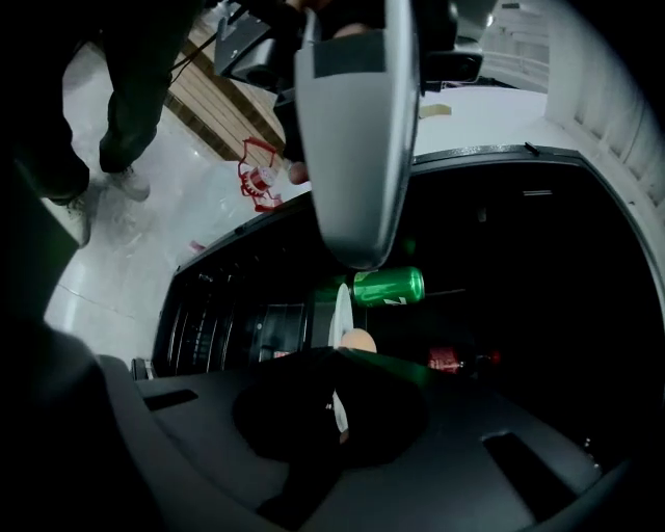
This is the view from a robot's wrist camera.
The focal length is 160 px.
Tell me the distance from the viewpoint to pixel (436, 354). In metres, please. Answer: 0.213
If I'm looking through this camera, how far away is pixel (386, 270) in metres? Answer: 0.255
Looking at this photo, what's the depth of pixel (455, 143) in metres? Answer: 0.730
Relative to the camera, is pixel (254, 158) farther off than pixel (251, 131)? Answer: Nope.
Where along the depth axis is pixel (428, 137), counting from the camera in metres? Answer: 0.843
